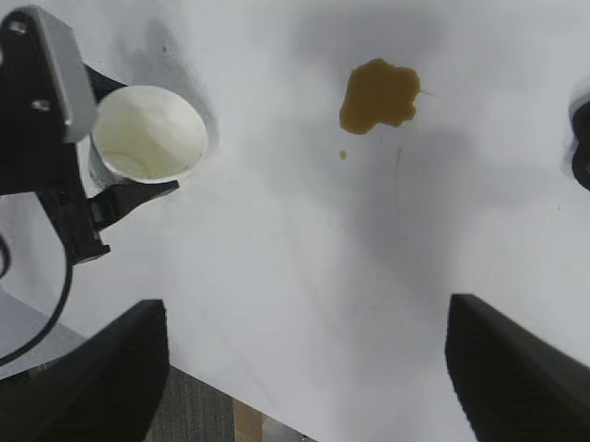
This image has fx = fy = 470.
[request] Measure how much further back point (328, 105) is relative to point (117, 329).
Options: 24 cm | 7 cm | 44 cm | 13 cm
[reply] 24 cm
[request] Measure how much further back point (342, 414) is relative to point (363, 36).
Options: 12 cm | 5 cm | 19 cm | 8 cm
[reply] 5 cm
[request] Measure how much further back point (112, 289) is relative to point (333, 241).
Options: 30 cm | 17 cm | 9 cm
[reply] 17 cm
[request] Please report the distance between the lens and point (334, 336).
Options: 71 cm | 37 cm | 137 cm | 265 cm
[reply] 37 cm
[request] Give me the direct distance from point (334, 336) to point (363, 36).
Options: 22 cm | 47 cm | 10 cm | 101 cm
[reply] 22 cm
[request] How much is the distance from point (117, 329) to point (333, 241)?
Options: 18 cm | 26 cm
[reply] 26 cm
